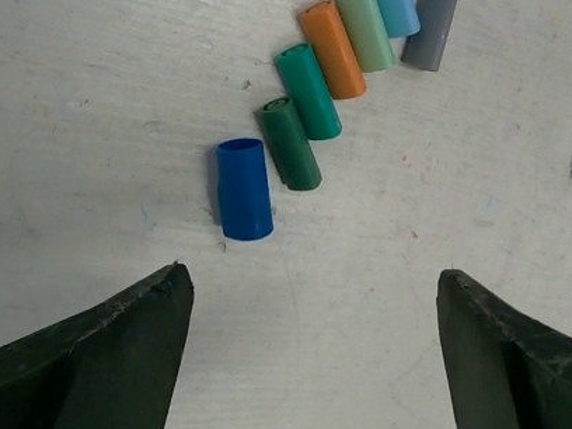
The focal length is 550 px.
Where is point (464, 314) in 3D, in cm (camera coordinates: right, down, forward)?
(3.9, 2.2, 11.6)

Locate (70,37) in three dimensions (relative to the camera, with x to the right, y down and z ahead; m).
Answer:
(-0.058, -0.048, 0.155)

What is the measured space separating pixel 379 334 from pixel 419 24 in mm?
128

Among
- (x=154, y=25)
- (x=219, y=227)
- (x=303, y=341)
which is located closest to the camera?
(x=154, y=25)

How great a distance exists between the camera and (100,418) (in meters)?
0.099

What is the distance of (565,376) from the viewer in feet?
0.235

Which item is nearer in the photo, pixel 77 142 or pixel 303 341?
pixel 77 142

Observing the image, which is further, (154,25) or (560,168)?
(560,168)

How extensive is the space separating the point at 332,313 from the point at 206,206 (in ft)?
0.236

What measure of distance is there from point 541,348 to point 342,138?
4.85 inches

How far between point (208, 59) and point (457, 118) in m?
0.101

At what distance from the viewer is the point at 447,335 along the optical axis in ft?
0.439

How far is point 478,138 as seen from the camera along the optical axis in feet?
0.723

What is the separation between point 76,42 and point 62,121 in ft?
0.073

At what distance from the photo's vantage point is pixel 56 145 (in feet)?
0.534

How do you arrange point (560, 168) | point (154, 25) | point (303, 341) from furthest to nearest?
1. point (560, 168)
2. point (303, 341)
3. point (154, 25)

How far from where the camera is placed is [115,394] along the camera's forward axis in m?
0.105

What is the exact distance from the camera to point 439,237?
23.0 cm

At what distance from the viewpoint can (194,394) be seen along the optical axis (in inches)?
8.28

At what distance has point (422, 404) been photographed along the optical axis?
26.4 centimetres

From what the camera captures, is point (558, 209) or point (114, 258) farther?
point (558, 209)

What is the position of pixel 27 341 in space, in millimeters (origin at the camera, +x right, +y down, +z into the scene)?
(-44, 22, 97)

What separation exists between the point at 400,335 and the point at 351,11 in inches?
5.49
